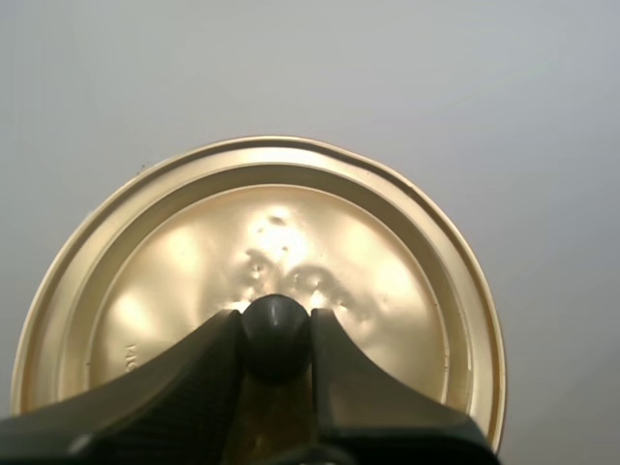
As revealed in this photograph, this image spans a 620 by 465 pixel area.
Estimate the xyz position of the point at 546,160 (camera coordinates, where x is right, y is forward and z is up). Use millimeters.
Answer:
(225, 366, 70)

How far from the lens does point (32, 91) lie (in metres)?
0.340

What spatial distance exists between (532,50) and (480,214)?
0.163 meters

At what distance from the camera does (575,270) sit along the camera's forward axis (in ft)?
1.249

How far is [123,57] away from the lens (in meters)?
0.345

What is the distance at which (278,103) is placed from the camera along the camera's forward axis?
35.3 cm

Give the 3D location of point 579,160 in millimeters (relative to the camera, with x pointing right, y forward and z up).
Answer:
(260, 368, 70)

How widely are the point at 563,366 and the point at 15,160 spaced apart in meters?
0.577

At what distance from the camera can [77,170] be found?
34.5 centimetres

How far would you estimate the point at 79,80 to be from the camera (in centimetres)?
34.3

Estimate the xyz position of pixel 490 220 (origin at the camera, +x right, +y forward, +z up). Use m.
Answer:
(0.170, 0.369, 0.011)

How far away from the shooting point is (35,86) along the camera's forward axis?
1.116 feet

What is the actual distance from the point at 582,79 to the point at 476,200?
15.5 cm

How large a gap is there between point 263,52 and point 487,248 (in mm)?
286

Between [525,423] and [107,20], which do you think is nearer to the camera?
[107,20]

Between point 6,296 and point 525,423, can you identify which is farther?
point 525,423

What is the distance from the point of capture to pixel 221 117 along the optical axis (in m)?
0.351

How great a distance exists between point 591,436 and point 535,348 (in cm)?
12.4

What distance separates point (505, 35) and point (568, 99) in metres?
0.087

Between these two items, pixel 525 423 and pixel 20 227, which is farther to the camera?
pixel 525 423

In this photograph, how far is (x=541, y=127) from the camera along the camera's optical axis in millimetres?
362
